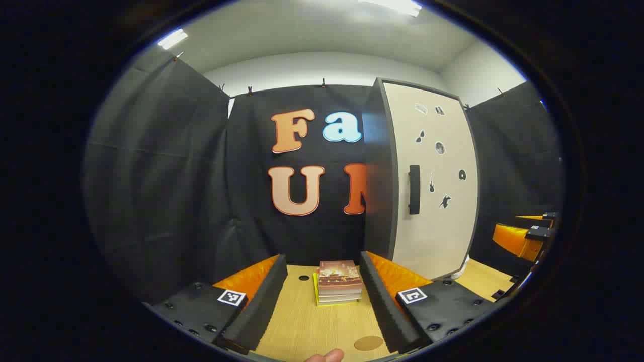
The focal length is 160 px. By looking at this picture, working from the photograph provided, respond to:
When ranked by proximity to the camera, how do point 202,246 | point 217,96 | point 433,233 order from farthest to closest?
point 217,96 → point 202,246 → point 433,233

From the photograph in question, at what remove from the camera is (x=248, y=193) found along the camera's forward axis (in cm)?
90.5

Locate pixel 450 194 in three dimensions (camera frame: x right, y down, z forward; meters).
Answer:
(0.394, 0.042, 0.373)

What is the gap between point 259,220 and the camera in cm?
91.4

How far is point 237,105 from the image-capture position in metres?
0.94

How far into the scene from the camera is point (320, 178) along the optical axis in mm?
913

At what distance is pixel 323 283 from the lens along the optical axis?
1.616 ft

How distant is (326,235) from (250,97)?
119.9 centimetres

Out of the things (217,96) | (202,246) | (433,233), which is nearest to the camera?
(433,233)

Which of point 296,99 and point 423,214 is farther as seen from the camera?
point 296,99

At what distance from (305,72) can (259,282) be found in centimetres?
142.1

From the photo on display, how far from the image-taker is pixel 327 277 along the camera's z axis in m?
0.54

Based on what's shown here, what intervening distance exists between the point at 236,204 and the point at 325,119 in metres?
0.81

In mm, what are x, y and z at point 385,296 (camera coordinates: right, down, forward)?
(39, 77, 67)

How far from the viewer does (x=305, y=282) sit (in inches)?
26.07

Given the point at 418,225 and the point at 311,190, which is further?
the point at 311,190

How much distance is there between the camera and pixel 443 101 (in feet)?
1.23

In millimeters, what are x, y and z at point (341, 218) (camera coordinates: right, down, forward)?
(120, 229, 882)

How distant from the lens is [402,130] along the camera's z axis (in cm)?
39.2

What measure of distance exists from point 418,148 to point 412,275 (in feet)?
1.35

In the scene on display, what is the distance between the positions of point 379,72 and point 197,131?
4.952 ft

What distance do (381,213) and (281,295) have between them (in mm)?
583

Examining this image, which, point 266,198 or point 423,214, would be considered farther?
point 266,198
